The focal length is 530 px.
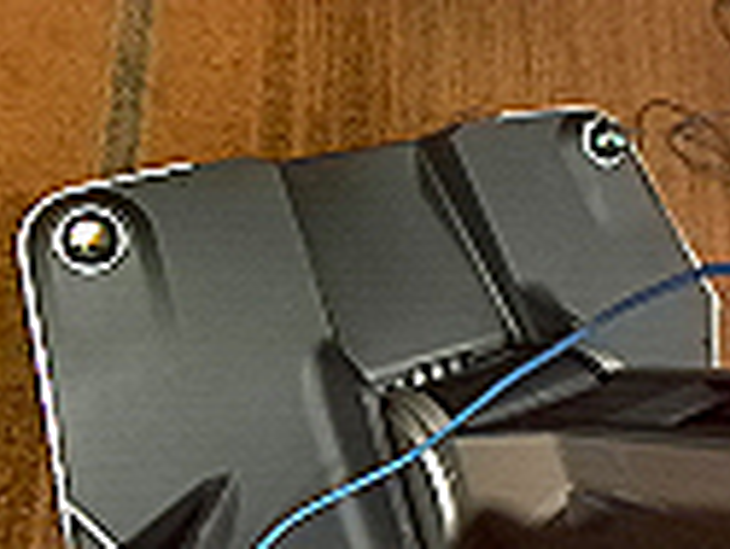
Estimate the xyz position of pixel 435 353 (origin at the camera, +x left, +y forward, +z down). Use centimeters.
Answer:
(-6.4, 50.3, 7.4)

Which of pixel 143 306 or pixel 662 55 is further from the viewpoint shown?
pixel 662 55

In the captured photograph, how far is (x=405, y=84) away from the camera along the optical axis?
35.32 inches

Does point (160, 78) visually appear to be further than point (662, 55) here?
No

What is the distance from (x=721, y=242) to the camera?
1.074 m

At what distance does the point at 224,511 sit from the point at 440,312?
42.1cm

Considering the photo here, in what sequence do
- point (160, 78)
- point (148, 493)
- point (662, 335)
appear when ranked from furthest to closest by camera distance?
point (160, 78) > point (662, 335) > point (148, 493)

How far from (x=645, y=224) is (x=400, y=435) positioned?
400 mm

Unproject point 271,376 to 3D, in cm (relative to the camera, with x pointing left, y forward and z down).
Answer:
(7.6, 42.1, 8.2)

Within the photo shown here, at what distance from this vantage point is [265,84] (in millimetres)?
770

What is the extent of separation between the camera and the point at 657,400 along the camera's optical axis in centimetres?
29.7

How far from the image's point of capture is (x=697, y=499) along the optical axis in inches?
8.62

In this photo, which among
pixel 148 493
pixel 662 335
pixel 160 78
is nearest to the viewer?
pixel 148 493

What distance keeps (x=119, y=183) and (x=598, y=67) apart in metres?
0.945

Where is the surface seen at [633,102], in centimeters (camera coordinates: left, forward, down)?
(-50.5, 105.7, -32.8)

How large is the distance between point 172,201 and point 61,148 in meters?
0.260

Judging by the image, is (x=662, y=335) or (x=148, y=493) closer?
(x=148, y=493)

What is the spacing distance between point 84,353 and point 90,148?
0.315m

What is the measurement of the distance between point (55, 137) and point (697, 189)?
3.613 feet

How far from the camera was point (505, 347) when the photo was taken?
52.7 cm

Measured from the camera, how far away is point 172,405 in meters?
0.397

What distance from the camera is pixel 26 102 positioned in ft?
2.087

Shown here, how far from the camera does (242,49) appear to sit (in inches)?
29.93
